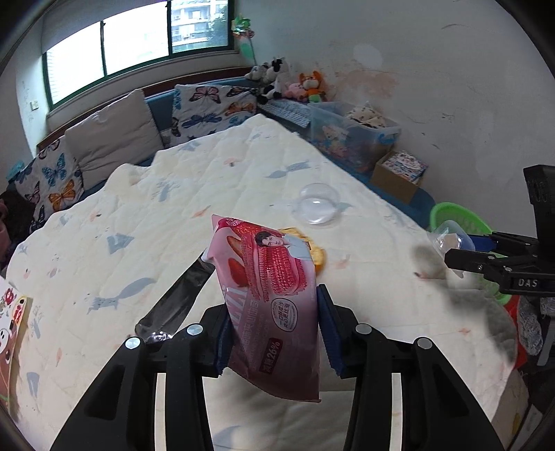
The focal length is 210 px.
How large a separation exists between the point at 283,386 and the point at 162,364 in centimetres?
6.2

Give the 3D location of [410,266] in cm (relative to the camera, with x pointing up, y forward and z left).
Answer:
(-3.7, 22.5, -16.4)

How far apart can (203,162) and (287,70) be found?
136.4 cm

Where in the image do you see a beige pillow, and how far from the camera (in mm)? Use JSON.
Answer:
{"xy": [110, 132], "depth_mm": 878}

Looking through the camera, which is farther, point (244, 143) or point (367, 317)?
point (244, 143)

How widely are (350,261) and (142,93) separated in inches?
57.90

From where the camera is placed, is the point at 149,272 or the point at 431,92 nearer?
the point at 149,272

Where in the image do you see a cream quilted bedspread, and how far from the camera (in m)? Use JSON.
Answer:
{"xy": [145, 222], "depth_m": 0.265}

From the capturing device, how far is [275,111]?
1281mm

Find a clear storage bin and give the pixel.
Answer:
(350, 135)

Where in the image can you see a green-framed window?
(138, 45)

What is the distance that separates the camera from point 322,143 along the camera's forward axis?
1.031m

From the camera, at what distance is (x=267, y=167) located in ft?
1.178

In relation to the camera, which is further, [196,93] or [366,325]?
[196,93]

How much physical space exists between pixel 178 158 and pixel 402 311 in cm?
44.4

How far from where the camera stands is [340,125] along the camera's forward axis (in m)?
0.867

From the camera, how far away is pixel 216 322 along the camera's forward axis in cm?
8.6

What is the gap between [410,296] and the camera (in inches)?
7.77

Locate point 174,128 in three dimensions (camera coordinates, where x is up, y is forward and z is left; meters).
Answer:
(0.703, 1.156, 0.670)

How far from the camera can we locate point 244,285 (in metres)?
0.100

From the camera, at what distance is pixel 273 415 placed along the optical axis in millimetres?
125
